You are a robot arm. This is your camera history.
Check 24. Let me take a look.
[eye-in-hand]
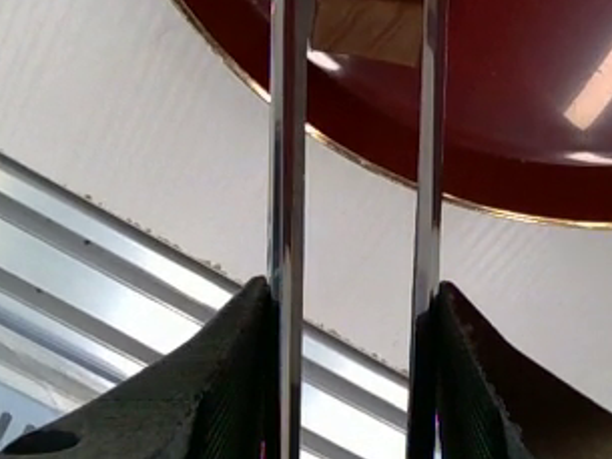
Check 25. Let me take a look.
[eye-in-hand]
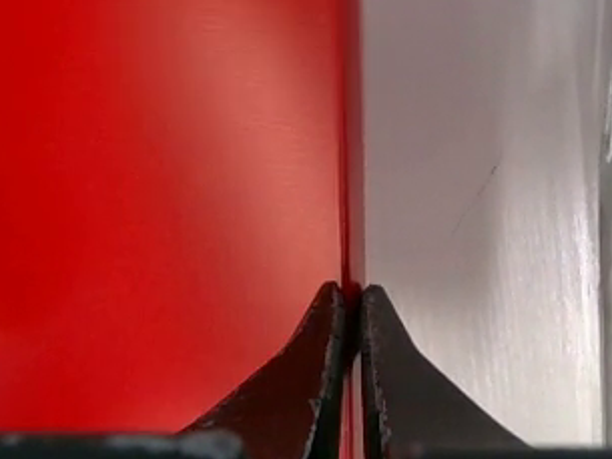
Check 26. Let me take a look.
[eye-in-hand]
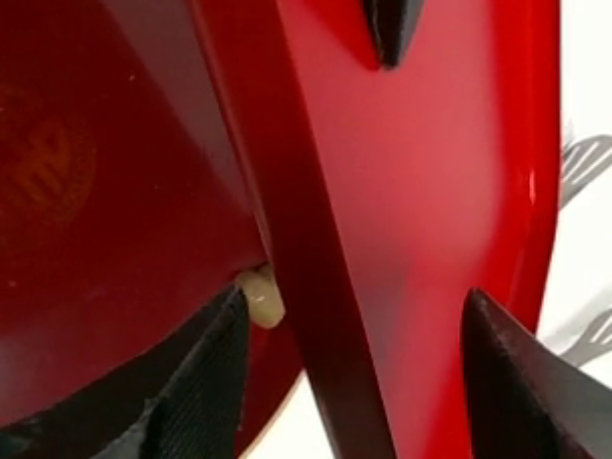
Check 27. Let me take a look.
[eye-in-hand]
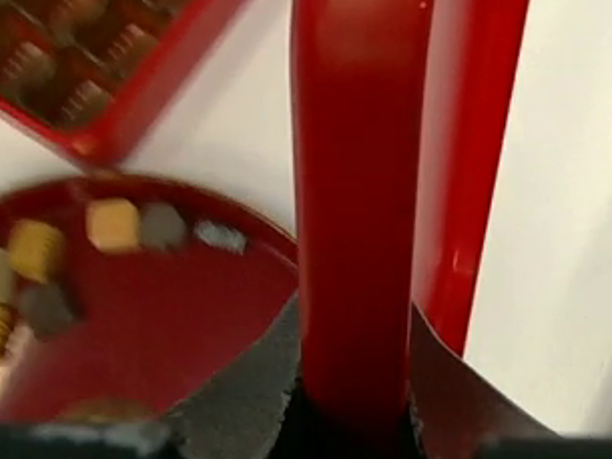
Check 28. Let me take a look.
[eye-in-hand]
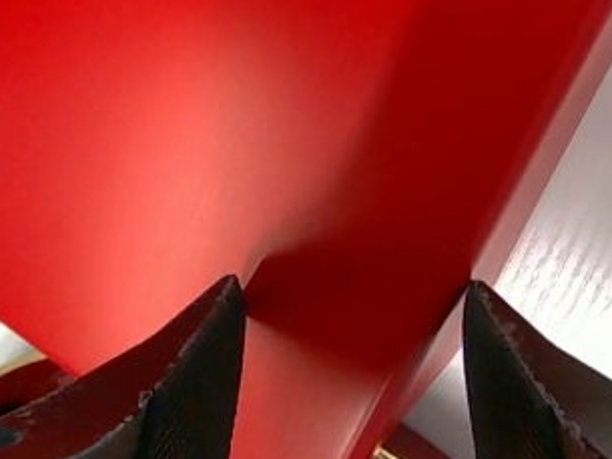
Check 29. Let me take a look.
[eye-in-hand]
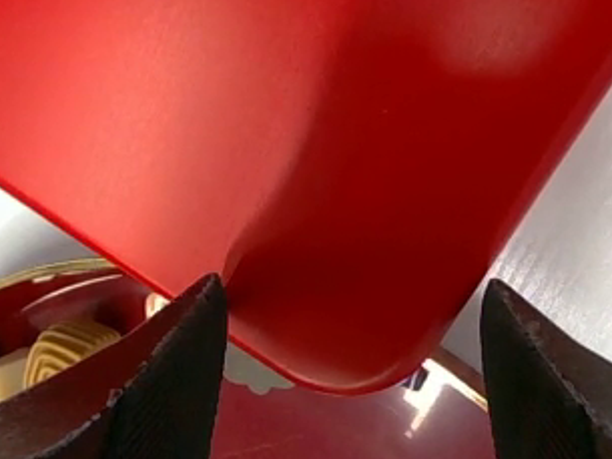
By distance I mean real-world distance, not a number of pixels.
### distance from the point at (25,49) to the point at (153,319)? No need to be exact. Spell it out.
sixty-seven millimetres

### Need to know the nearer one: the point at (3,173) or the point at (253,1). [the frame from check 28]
the point at (253,1)

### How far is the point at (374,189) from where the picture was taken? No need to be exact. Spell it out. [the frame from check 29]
one hundred thirty-nine millimetres

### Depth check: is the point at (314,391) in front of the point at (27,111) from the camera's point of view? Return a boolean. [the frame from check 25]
true

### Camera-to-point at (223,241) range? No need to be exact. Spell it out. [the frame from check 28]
one hundred fifty millimetres

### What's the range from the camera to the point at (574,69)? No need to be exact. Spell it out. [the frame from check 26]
five hundred eight millimetres

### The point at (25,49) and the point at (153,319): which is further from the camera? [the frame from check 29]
the point at (25,49)

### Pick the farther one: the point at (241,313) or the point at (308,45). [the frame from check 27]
the point at (241,313)

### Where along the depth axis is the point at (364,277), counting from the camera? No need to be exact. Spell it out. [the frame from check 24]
two hundred eighty-two millimetres

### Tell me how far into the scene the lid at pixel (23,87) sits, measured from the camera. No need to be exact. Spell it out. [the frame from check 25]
one hundred eighty-six millimetres

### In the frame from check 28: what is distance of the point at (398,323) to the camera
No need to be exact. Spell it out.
one hundred forty-three millimetres

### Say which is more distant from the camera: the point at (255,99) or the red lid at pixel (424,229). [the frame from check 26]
the red lid at pixel (424,229)

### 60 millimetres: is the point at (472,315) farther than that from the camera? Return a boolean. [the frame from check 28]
true

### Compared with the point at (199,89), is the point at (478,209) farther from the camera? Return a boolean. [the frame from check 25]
true

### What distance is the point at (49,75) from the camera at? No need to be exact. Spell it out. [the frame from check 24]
two hundred sixty-six millimetres

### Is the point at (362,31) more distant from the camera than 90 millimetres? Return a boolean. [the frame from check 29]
true

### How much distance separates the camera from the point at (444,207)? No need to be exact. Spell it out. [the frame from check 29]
one hundred thirty-five millimetres

